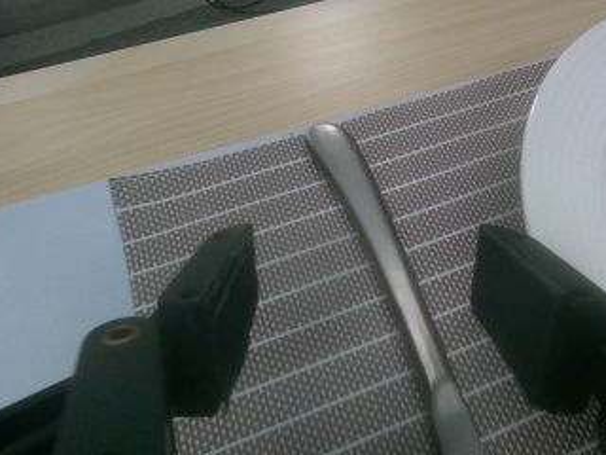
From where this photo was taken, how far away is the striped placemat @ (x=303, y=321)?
About 136 millimeters
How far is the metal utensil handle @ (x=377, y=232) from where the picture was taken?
About 144 millimeters
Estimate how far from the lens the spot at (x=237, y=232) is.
About 106 millimeters
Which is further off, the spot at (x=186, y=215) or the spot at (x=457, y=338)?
The spot at (x=186, y=215)
